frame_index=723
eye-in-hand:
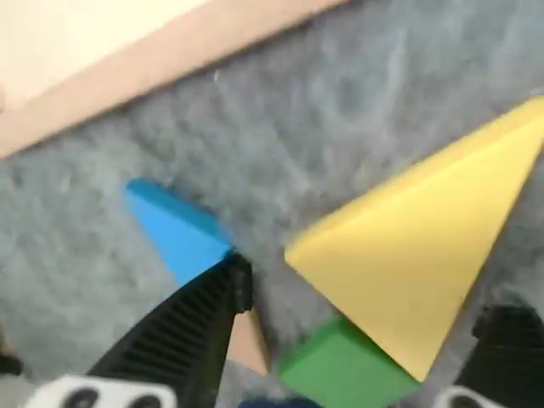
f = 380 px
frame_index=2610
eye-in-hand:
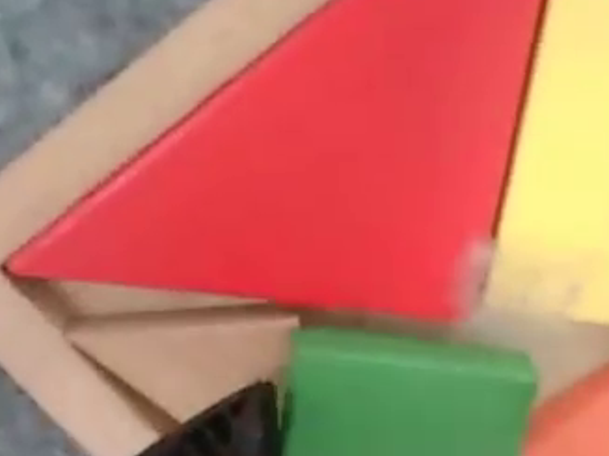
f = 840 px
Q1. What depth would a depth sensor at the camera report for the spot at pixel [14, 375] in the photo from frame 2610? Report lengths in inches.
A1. 5.0 inches.

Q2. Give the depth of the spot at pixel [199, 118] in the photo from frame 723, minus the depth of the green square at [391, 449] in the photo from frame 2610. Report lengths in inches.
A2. -0.8 inches.

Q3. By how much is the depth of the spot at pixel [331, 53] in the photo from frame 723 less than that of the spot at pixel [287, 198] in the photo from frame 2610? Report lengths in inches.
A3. 1.5 inches.

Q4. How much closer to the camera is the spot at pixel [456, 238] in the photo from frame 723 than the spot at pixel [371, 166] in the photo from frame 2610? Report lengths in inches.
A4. 1.2 inches.

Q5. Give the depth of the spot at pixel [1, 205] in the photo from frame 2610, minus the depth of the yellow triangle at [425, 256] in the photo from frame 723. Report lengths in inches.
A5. 1.0 inches.

